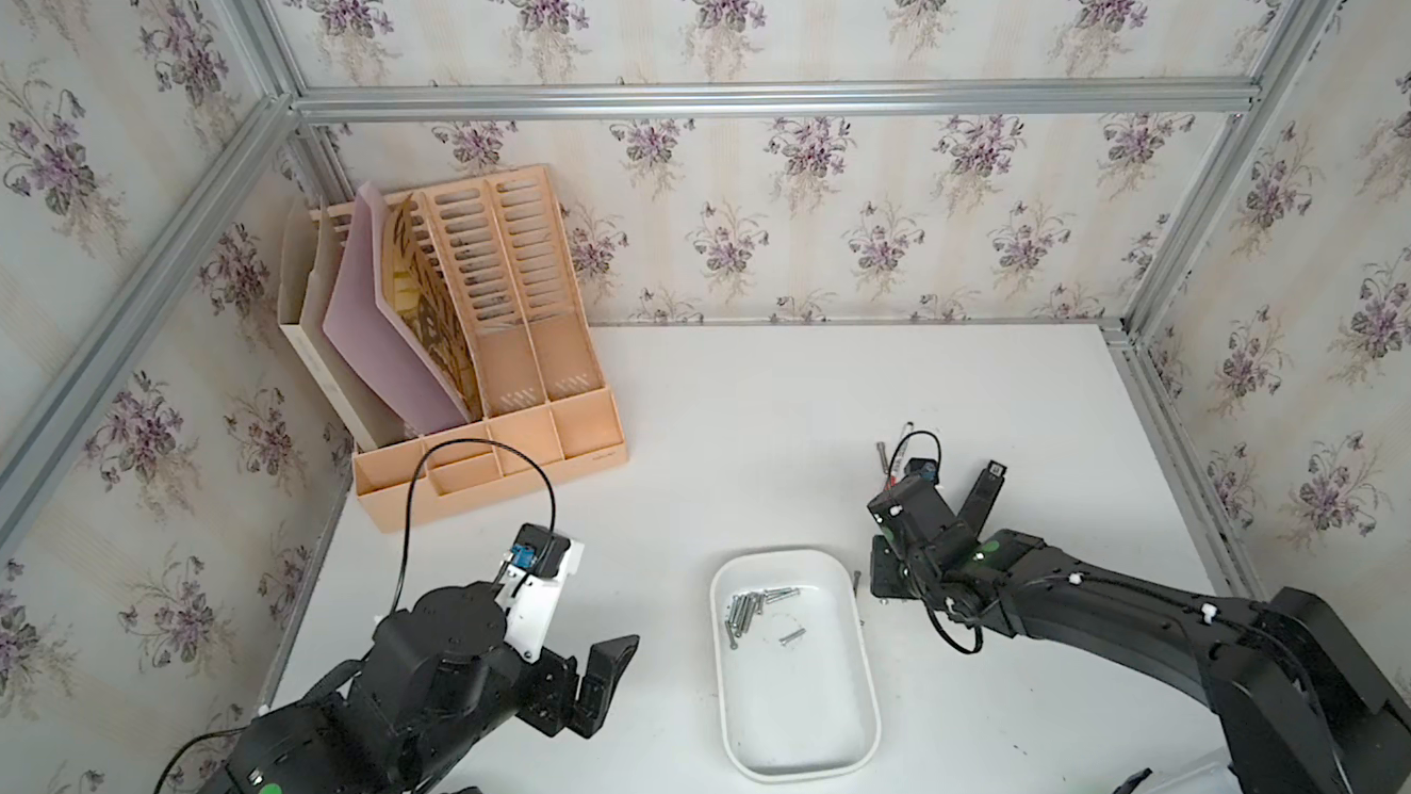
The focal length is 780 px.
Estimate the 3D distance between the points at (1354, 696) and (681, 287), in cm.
95.5
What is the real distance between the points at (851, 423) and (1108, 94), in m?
0.531
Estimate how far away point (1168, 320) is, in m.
1.215
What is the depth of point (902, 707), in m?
0.860
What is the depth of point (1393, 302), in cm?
83.1
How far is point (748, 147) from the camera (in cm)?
105.7
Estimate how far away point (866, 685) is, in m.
0.811
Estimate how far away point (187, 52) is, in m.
0.805
